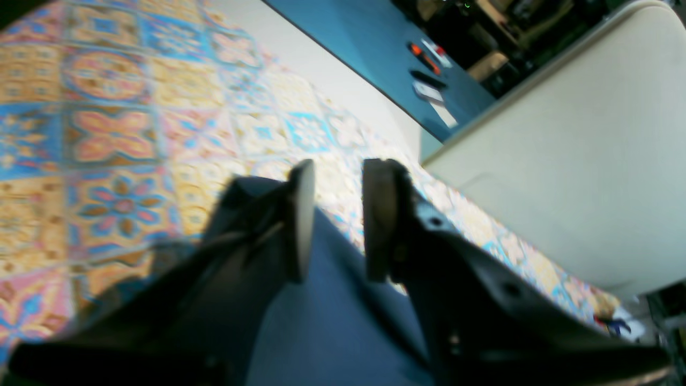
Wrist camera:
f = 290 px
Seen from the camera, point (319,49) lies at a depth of sixty-five centimetres.
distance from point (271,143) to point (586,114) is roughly fifty-two centimetres
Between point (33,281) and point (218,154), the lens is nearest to point (33,281).
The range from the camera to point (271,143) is forty-four centimetres.
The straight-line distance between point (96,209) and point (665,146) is eighty-two centimetres.
